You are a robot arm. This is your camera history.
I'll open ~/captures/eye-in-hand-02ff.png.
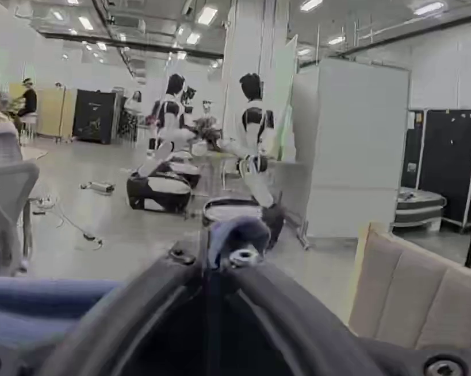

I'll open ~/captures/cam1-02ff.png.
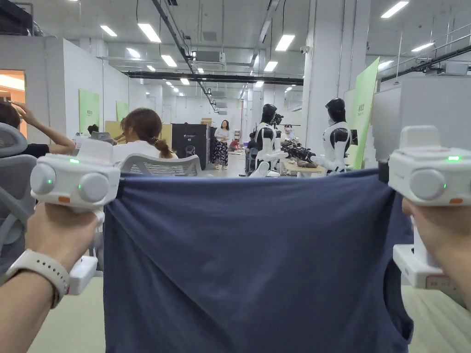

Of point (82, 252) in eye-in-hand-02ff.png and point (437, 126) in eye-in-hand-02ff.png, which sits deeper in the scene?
point (437, 126) in eye-in-hand-02ff.png
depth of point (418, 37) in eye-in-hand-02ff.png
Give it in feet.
20.9 feet
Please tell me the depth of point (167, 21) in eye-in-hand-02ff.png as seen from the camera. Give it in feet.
24.4 feet
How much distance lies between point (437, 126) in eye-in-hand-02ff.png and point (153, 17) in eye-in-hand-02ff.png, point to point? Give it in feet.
22.9 feet
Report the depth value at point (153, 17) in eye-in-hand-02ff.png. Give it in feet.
24.0 feet
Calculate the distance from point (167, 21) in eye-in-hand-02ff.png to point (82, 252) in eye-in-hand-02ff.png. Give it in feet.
22.9 feet
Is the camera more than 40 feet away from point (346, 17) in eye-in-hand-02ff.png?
no
